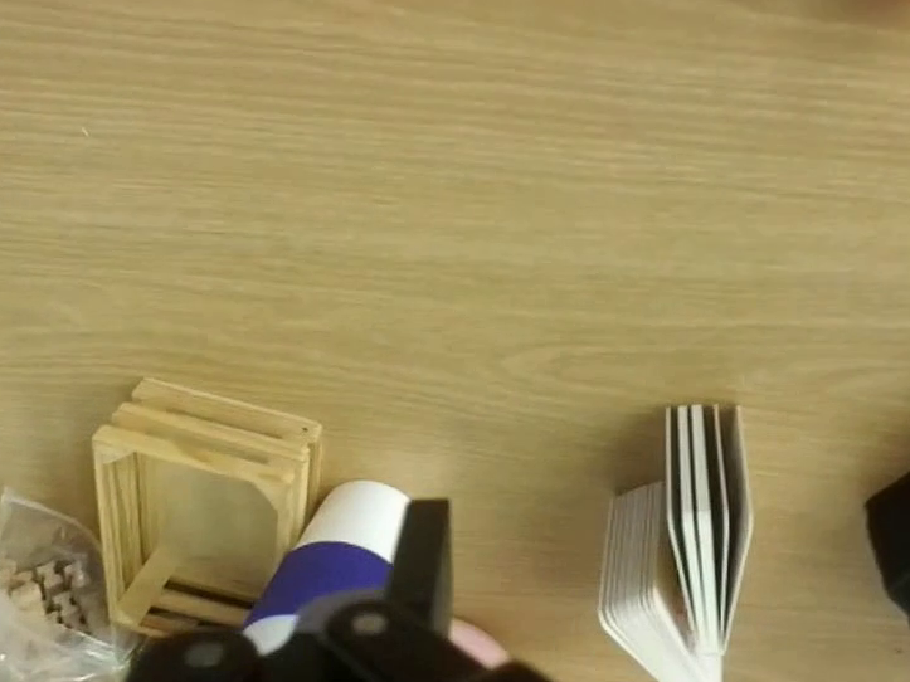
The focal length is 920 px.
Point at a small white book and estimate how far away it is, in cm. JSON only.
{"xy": [677, 521], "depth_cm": 45.7}
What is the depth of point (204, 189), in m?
0.468
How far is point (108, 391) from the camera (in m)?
0.555
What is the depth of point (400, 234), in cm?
46.8
